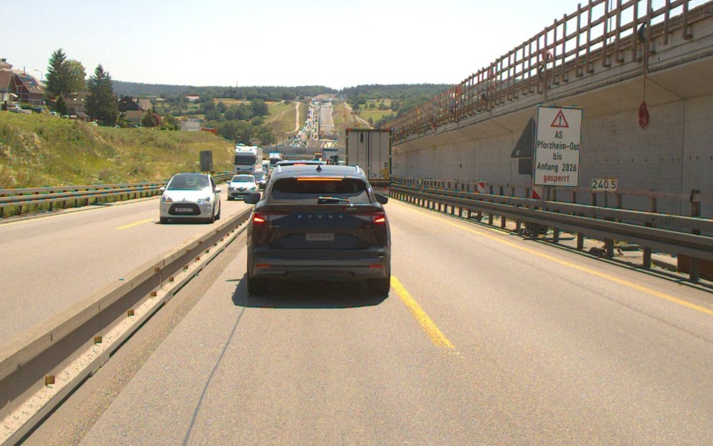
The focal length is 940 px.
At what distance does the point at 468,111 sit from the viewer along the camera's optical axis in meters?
49.1

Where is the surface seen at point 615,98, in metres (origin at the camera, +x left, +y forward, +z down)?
(-7.55, 27.65, -3.46)

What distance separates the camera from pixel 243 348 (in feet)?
26.9

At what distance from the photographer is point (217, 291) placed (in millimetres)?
12247

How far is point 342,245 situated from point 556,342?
3076 mm

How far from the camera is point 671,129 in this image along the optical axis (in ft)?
81.2

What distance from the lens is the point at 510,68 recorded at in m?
39.1

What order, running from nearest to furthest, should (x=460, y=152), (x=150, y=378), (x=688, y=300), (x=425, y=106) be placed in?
(x=150, y=378) → (x=688, y=300) → (x=460, y=152) → (x=425, y=106)

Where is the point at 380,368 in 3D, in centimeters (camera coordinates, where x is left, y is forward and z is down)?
(-18, 745, 108)

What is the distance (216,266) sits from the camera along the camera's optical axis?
15.7 meters

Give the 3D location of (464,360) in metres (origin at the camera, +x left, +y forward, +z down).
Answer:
(-0.88, 7.87, 1.07)

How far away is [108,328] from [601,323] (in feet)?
16.3

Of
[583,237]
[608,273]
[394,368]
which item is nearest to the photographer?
[394,368]

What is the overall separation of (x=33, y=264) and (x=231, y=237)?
5.73 m

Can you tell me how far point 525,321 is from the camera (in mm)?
10033

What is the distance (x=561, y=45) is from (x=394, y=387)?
83.8 feet

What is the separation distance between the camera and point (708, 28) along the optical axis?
788 inches

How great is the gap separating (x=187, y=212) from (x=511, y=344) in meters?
22.5

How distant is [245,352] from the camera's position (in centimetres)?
807

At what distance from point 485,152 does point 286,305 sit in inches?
1604

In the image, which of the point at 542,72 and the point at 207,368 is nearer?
the point at 207,368

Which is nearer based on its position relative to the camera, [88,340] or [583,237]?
[88,340]

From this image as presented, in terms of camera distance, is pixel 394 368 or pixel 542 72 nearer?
pixel 394 368
